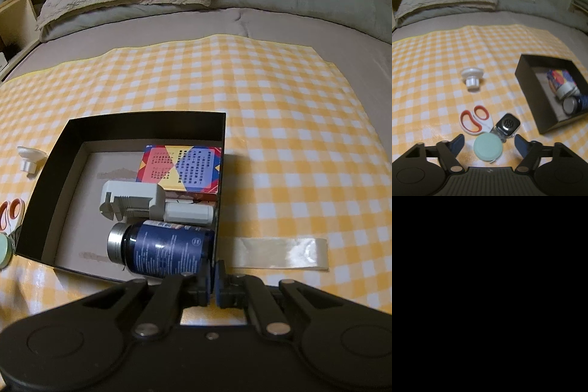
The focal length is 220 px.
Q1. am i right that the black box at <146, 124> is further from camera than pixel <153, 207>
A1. Yes

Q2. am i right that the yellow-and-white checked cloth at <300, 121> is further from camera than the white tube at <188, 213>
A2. Yes

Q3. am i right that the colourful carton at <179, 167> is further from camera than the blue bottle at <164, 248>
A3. Yes

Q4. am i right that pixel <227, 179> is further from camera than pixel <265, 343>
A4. Yes

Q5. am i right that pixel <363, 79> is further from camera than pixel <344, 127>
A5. Yes

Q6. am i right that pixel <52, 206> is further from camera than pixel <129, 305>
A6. Yes

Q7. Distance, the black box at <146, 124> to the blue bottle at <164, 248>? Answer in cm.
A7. 14.8

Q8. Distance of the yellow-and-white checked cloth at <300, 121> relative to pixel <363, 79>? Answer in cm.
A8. 30.2

